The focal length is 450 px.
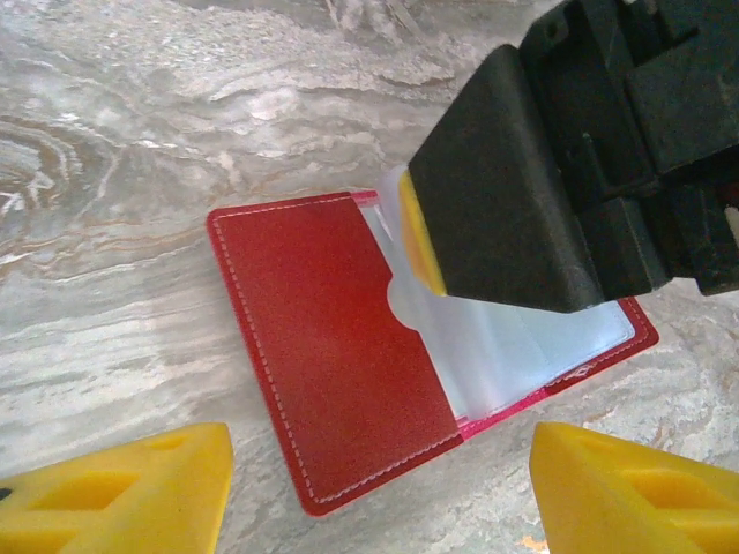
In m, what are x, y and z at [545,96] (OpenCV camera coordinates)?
(0.037, -0.039, 0.096)

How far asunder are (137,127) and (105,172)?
25mm

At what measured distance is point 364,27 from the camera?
0.233 m

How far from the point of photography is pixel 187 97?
0.198 meters

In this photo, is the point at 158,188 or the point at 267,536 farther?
the point at 158,188

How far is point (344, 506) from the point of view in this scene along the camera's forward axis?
0.148 metres

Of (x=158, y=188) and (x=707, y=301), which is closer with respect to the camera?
(x=158, y=188)

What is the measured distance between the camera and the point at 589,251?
9.4 cm

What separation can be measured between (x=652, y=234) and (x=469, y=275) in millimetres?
39

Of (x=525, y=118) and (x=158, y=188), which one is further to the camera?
(x=158, y=188)

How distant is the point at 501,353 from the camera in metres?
0.164

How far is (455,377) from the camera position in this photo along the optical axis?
16.5 centimetres

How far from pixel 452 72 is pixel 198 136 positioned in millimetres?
130

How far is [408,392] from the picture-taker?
15.9 centimetres

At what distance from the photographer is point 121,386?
0.494ft

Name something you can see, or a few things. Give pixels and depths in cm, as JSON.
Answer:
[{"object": "card holder", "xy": [336, 359], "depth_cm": 15.8}]

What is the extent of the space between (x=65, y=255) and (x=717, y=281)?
7.66 inches

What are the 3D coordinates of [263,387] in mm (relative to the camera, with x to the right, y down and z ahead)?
(-37, 36, 150)
